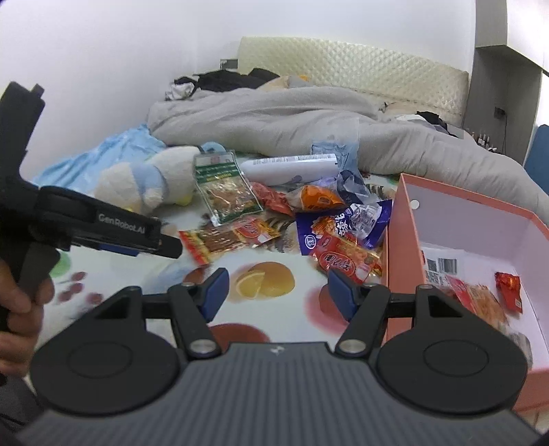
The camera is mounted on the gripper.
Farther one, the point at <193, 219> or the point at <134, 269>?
My answer is the point at <193, 219>.
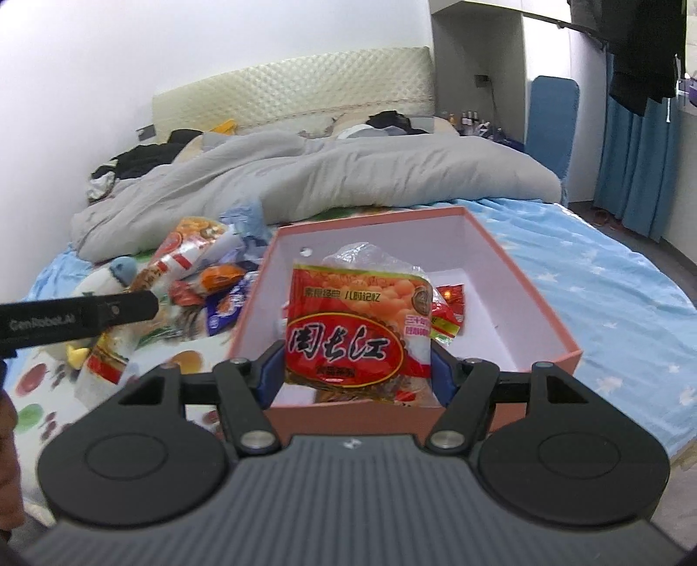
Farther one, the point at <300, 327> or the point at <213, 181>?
My answer is the point at <213, 181>.
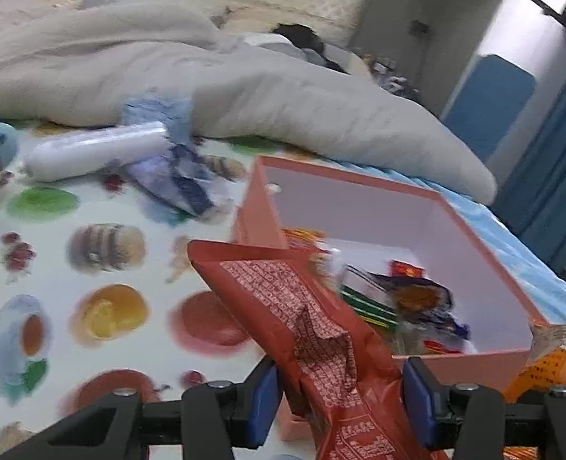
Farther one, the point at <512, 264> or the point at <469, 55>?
My answer is the point at <469, 55>.
